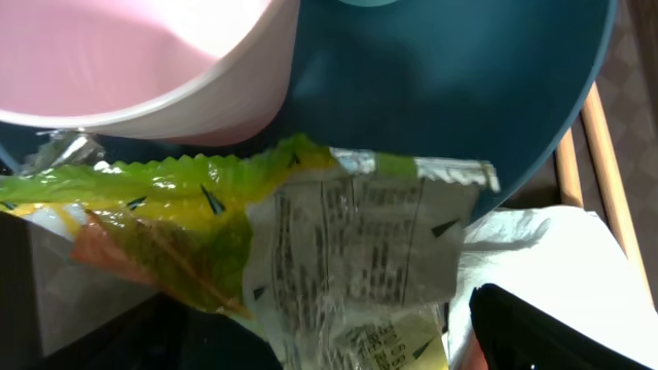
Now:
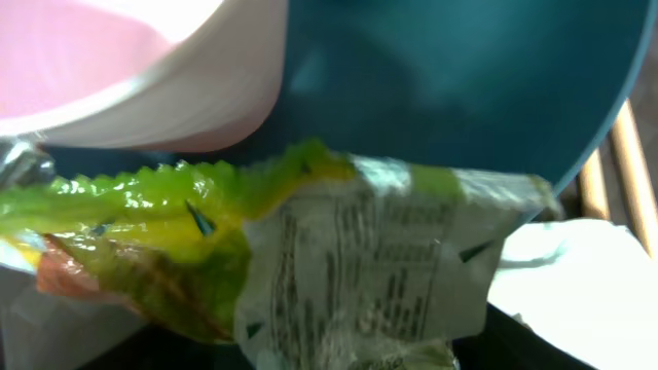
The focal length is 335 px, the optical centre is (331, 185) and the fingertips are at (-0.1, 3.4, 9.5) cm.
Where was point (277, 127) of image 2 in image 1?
[284, 125]
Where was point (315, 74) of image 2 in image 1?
[318, 76]
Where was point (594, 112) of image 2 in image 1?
[566, 105]
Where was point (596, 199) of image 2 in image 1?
[572, 187]
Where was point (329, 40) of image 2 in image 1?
[330, 46]
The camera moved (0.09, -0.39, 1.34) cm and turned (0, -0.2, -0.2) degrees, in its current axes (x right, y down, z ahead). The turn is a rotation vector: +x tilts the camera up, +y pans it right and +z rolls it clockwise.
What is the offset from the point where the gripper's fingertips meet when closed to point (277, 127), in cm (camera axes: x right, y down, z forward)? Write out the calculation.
In image 1: (284, 125)
Lens distortion: small
Without the rotation = (284, 125) rotated by (0, 0.2, 0.2) degrees = (285, 125)
Shift in x = 285 - 277 = 8 px, too small to triangulate
Estimated depth ≈ 12.4 cm
Right of the camera = (x - centre x) × depth / focal length = (277 - 331) × 12.4 / 335 = -2.0 cm
Down from the camera = (y - centre y) × depth / focal length = (127 - 185) × 12.4 / 335 = -2.1 cm
Offset = (right, down, depth) - fingertips = (-2.0, -2.1, 12.4) - (-0.1, 3.4, 9.5) = (-1.9, -5.5, 2.9) cm
Between the fingers? no
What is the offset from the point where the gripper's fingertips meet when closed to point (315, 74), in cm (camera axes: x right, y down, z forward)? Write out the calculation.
In image 1: (318, 76)
Lens distortion: small
Without the rotation = (318, 76) rotated by (0, 0.2, 0.2) degrees = (320, 76)
Shift in x = 320 - 315 = 5 px, too small to triangulate
Estimated depth ≈ 12.9 cm
Right of the camera = (x - centre x) × depth / focal length = (315 - 331) × 12.9 / 335 = -0.6 cm
Down from the camera = (y - centre y) × depth / focal length = (74 - 185) × 12.9 / 335 = -4.3 cm
Offset = (right, down, depth) - fingertips = (-0.6, -4.3, 12.9) - (-0.1, 3.4, 9.5) = (-0.5, -7.7, 3.4) cm
Between the fingers? no
